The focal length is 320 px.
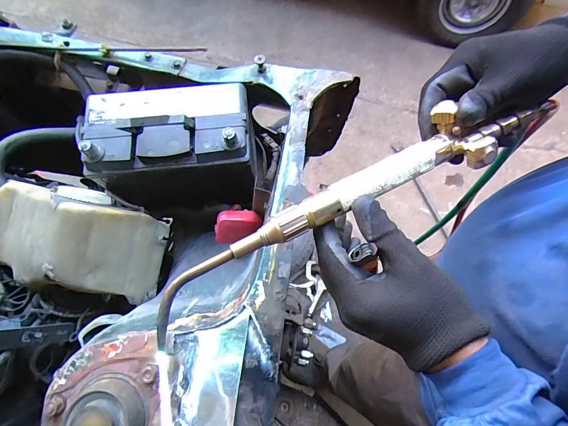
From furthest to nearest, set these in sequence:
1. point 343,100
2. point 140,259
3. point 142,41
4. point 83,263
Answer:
point 142,41, point 343,100, point 140,259, point 83,263

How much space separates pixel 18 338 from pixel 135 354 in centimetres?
25.8

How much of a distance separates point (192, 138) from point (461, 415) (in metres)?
0.418

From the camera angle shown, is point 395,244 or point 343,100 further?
point 343,100

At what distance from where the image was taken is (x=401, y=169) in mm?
283

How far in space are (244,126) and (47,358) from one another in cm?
51.6

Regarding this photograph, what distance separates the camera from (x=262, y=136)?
615 mm

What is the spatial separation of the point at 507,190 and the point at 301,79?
0.300m

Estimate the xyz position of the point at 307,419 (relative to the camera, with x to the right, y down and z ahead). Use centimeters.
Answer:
(8.6, 77.0, 118.2)

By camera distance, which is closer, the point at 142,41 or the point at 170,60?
the point at 170,60

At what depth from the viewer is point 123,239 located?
17.83 inches

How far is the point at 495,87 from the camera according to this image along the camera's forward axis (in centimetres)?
28.3

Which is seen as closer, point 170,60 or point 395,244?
point 395,244

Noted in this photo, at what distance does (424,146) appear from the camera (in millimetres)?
295

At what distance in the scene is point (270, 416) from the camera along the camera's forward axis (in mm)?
305

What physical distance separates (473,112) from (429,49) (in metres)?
2.175

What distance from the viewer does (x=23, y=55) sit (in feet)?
1.690

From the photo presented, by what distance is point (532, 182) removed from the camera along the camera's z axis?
33.1 centimetres

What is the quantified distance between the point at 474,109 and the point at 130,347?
39.2 centimetres

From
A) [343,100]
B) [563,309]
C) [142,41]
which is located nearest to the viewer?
[563,309]

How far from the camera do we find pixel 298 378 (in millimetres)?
1148

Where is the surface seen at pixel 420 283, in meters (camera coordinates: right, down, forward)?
(0.103, 0.053, 0.239)

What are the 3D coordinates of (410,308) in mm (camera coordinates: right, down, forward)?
(94, 71, 235)
